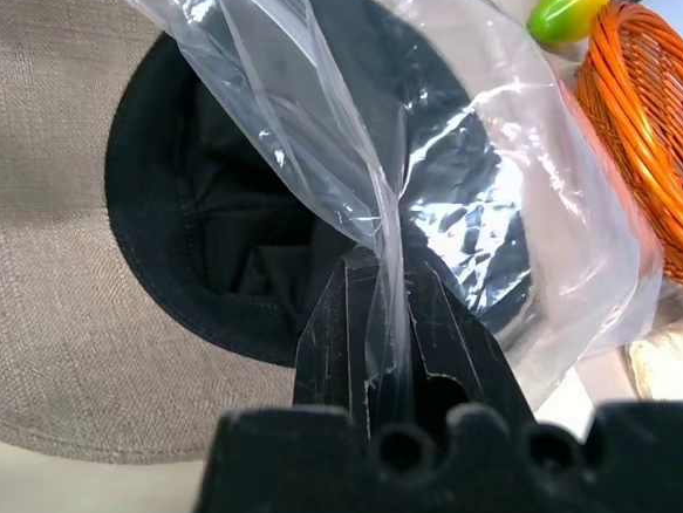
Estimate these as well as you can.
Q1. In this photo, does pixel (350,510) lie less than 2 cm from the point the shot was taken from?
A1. No.

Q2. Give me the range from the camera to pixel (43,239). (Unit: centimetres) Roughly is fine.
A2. Around 15 cm.

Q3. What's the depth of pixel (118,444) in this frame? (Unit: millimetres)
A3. Around 139 mm.

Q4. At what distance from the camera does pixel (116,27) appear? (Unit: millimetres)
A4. Around 186 mm.

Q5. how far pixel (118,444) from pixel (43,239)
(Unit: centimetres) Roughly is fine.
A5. Around 7 cm.

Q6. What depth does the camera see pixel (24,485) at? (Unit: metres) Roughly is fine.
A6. Around 0.13 m.

